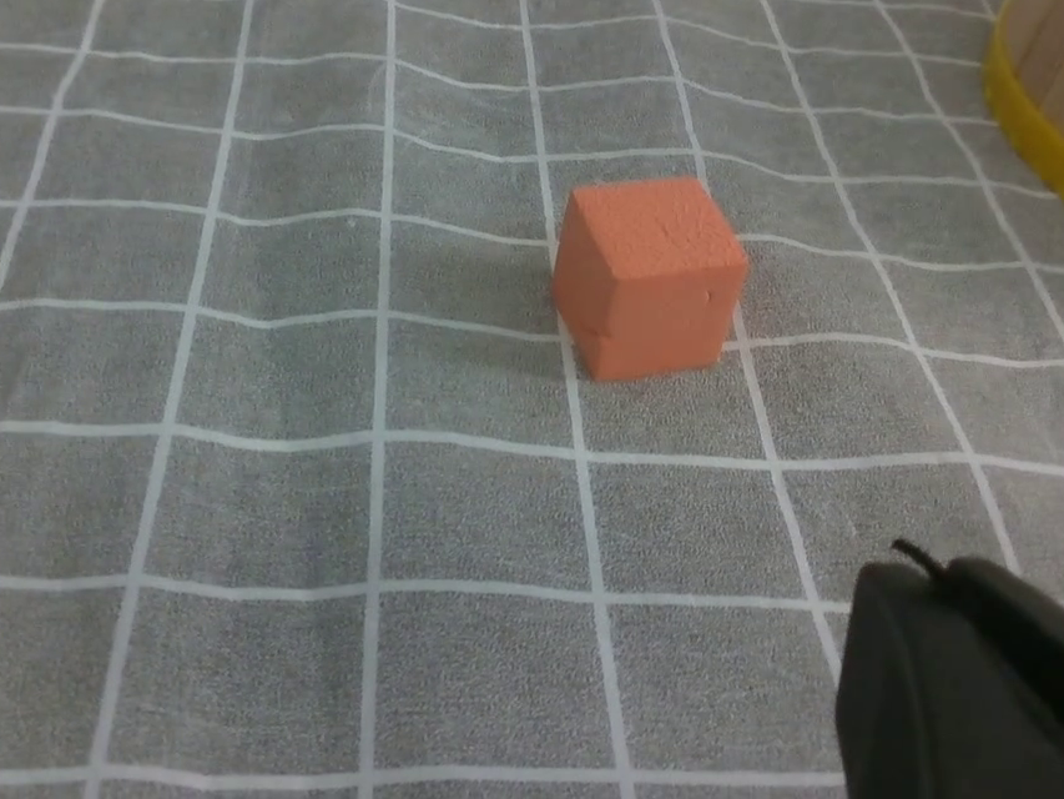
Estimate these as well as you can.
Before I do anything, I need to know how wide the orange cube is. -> 0.052 metres
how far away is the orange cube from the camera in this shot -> 0.267 metres
